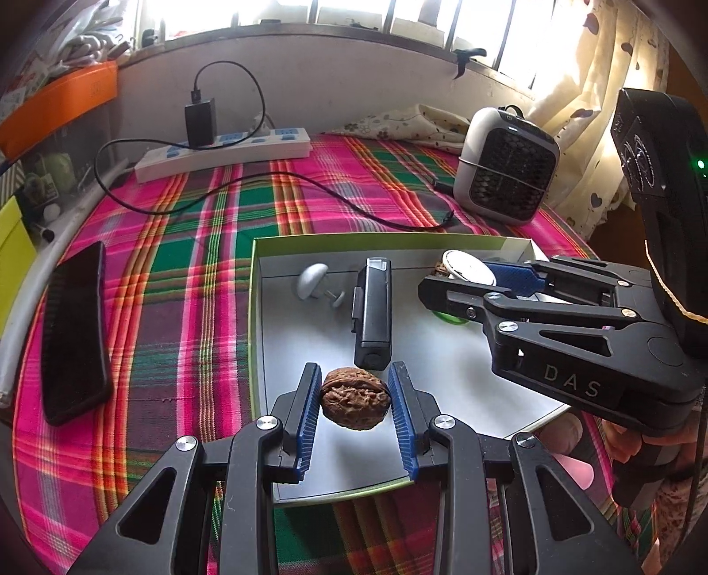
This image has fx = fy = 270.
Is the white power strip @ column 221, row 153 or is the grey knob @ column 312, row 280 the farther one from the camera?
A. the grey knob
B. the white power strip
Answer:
B
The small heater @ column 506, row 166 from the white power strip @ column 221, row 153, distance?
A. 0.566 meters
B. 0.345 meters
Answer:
B
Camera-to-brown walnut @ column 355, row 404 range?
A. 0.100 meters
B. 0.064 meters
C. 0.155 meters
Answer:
A
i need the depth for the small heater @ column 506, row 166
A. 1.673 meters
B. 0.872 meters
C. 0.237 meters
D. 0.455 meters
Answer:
C
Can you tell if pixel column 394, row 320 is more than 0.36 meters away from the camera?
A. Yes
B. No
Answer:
B
